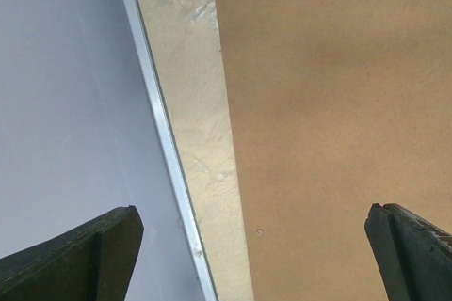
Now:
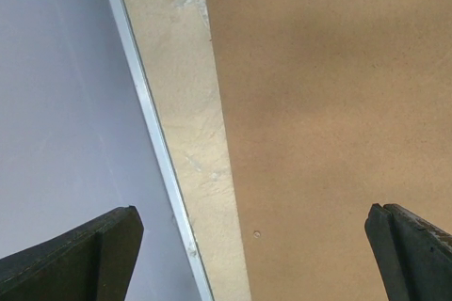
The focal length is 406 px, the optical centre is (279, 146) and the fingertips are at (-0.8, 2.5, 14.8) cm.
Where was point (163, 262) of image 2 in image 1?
[168, 261]
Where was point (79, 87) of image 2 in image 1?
[96, 93]
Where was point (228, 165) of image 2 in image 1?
[234, 166]
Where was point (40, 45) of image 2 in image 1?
[63, 54]
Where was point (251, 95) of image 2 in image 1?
[256, 101]
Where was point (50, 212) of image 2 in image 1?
[67, 206]
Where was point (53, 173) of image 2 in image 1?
[70, 171]
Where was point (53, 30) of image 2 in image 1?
[75, 40]
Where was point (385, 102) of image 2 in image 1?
[379, 108]
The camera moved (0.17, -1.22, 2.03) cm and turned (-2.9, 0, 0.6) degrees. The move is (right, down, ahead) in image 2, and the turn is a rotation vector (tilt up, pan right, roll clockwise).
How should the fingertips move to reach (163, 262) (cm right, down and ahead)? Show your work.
Same point in image 1: (168, 261)
Lens distortion: small
Without the rotation = (168, 261) rotated by (2.9, 0, -0.6) degrees = (171, 240)
Parallax in y = 240 - 262 = -22 px
Pixels from centre = 240 - 146 = 94 px
Depth = (focal length × move down - pixels from centre × move ahead) / parallax = (406 × (-1.22) - 94 × 2.03) / (-22) = (-495.32 - 190.82) / (-22) = -686.14 / (-22) = 31.2 cm
Right of the camera = (x - centre x) × depth / focal length = (163 - 279) × 31.2 / 406 = -8.9 cm
Down from the camera = (y - centre y) × depth / focal length = (262 - 146) × 31.2 / 406 = 8.9 cm
Offset = (right, down, depth) - fingertips = (-8.9, 8.9, 31.2) - (-0.8, 2.5, 14.8) = (-8.1, 6.4, 16.4) cm
Is that point where the fingertips would close? no
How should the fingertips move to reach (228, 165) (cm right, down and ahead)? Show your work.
Same point in image 1: (234, 166)
Lens distortion: small
Without the rotation = (234, 166) rotated by (2.9, 0, -0.6) degrees = (234, 146)
Parallax in y = 146 - 165 = -19 px
Pixels from centre = 146 - 146 = 0 px
Depth = (focal length × move down - pixels from centre × move ahead) / parallax = (406 × (-1.22) - 0 × 2.03) / (-19) = (-495.32 - 0) / (-19) = -495.32 / (-19) = 26.1 cm
Right of the camera = (x - centre x) × depth / focal length = (228 - 279) × 26.1 / 406 = -3.3 cm
Down from the camera = (y - centre y) × depth / focal length = (165 - 146) × 26.1 / 406 = 1.2 cm
Offset = (right, down, depth) - fingertips = (-3.3, 1.2, 26.1) - (-0.8, 2.5, 14.8) = (-2.5, -1.3, 11.3) cm
Is that point where the fingertips would close? no
